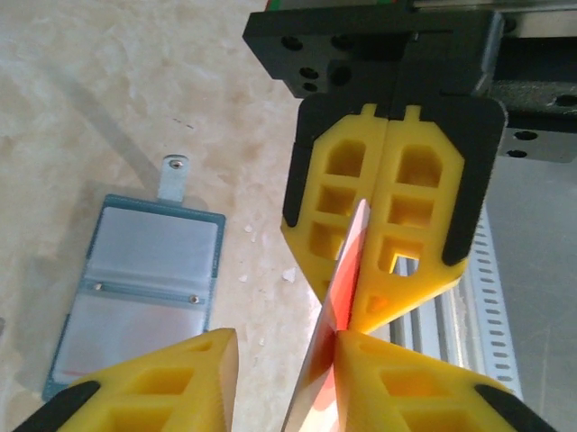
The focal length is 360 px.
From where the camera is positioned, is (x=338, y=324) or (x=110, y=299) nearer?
(x=338, y=324)

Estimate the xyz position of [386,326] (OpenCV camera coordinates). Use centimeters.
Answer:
(9.8, 10.1, 33.4)

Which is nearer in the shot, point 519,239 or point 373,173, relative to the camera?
point 373,173

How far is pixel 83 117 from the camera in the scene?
32.7 centimetres

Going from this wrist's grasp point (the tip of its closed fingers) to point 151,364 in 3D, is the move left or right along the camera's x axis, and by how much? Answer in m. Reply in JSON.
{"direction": "left", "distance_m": 0.028}

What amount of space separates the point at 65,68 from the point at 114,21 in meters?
0.083

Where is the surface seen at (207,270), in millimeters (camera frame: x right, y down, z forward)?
(-62, 43, 296)

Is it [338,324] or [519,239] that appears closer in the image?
[338,324]

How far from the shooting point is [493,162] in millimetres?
80

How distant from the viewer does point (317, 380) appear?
88mm

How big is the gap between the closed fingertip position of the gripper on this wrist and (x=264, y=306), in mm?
218

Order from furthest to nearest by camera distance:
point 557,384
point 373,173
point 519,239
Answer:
point 519,239 → point 557,384 → point 373,173

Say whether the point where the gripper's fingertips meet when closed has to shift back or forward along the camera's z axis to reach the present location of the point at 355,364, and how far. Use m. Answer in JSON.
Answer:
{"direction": "back", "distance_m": 0.022}

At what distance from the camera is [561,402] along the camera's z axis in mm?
353

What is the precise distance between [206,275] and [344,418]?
0.749ft

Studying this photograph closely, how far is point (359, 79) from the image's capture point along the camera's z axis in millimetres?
95

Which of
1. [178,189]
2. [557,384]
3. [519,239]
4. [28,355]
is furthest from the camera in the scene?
[519,239]

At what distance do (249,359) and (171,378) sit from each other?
0.753 ft

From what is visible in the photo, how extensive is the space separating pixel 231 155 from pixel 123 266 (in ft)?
0.485

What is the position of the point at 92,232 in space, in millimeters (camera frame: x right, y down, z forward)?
(-156, 11, 290)

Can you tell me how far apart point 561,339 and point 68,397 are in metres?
0.481

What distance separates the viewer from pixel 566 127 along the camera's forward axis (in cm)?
10.7

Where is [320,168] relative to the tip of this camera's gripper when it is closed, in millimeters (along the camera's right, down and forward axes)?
(10, -48, 6)

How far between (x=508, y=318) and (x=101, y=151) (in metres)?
0.443

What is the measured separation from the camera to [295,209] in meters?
0.105

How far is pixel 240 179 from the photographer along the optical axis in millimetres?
349

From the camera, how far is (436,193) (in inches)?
3.38
